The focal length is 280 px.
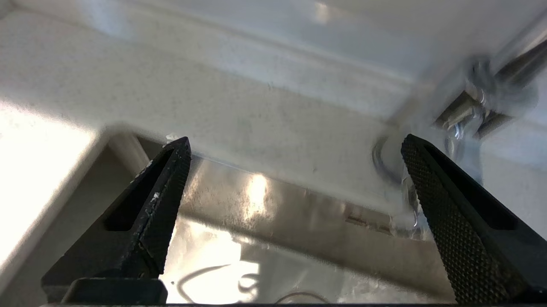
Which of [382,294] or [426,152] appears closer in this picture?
[426,152]

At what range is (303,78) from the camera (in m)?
0.311

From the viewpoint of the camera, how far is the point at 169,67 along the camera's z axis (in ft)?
0.981

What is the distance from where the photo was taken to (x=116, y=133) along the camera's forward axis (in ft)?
0.819

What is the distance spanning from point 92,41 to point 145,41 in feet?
0.177

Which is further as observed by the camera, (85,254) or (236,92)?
(236,92)

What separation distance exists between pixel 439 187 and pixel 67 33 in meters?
0.380

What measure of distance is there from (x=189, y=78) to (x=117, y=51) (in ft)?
0.282

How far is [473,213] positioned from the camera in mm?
74

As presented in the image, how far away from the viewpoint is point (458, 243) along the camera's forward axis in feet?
0.250

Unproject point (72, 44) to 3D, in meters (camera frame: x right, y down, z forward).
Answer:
(-0.214, -0.123, 0.293)

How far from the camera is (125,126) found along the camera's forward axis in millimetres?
250

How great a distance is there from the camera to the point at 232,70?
1.011 feet

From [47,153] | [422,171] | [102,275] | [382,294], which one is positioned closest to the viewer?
[102,275]

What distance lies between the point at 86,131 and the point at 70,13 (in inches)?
6.37

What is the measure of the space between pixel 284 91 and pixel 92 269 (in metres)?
0.271

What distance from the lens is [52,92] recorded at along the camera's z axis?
256 mm

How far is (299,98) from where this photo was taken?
1.003 feet

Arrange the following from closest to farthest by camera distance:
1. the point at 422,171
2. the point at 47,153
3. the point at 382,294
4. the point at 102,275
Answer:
the point at 102,275 → the point at 422,171 → the point at 47,153 → the point at 382,294

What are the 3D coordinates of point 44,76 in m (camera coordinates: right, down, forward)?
(-0.221, -0.080, 0.265)

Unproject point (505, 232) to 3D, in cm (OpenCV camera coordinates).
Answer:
(5.8, 1.8, 6.9)

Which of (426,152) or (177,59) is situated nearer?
(426,152)

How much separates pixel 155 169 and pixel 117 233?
0.029 metres
